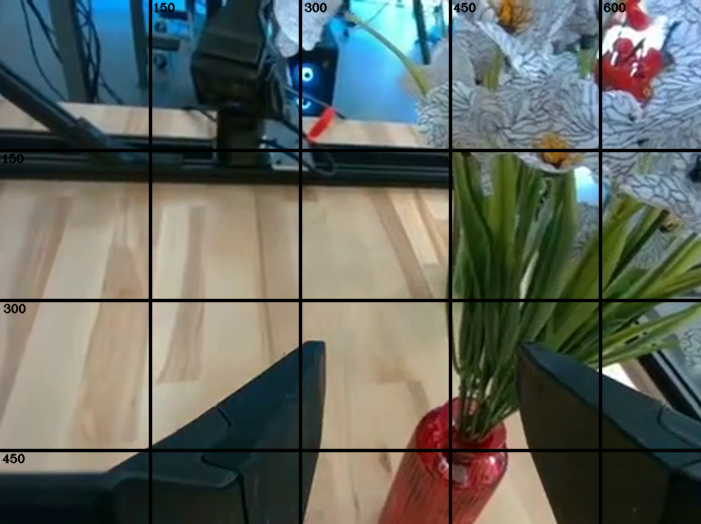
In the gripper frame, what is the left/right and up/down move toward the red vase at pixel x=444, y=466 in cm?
right by 2.0 centimetres; down by 12.1 centimetres
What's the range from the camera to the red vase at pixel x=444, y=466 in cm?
25.6 centimetres
